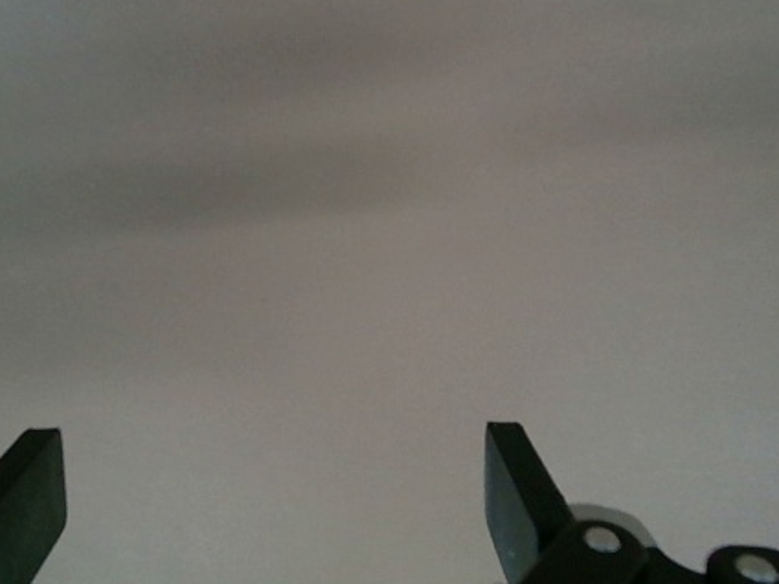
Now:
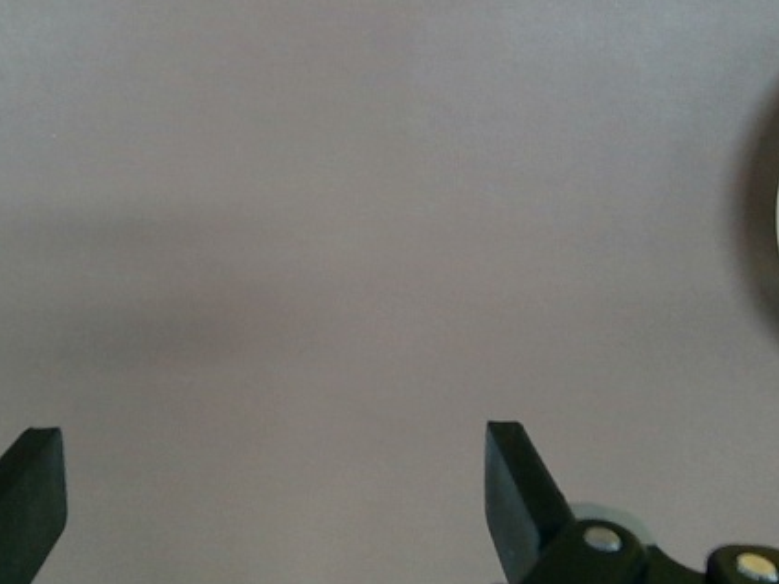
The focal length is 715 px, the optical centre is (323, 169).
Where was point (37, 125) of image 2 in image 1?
out of view
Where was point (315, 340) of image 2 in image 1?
[389, 403]
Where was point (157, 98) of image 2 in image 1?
[76, 107]
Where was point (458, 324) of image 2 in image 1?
[601, 368]
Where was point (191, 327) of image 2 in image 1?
[214, 401]
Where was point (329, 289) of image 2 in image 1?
[401, 341]
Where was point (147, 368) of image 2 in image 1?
[169, 448]
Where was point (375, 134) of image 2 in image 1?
[447, 119]
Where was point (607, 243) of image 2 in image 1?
out of view
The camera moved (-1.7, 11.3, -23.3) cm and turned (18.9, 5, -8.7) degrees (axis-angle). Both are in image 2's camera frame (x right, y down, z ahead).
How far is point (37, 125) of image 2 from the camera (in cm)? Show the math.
Match in image 1: out of view, so can't triangulate
Estimated depth: about 55.3 cm
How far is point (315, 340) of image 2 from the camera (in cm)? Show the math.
Match in image 1: (389, 403)
Lens distortion: small
Without the rotation = (389, 403) rotated by (-18.9, -5, 8.7) degrees = (269, 711)
Parallax in y = 711 - 340 = 371 px
Pixels from centre = 711 - 169 = 542 px
Depth = (focal length * move down - pixels from centre * move ahead) / parallax = (715 * 11.3 - 542 * (-23.3)) / 371 = (8079.5 - (-12628.6)) / 371 = 20708.1 / 371 = 55.8 cm
